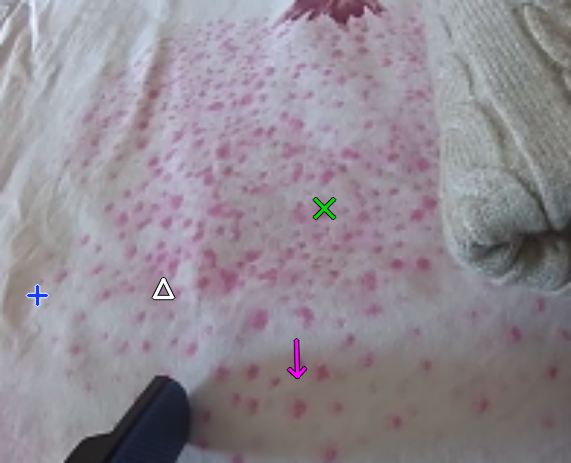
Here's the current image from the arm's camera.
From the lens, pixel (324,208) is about 14.1 cm away.
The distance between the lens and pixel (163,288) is 13.7 cm.
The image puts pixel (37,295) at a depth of 14.5 cm.
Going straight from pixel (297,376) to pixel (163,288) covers 4.5 cm.
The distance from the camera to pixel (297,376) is 11.5 cm.
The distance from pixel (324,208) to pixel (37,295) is 9.1 cm.
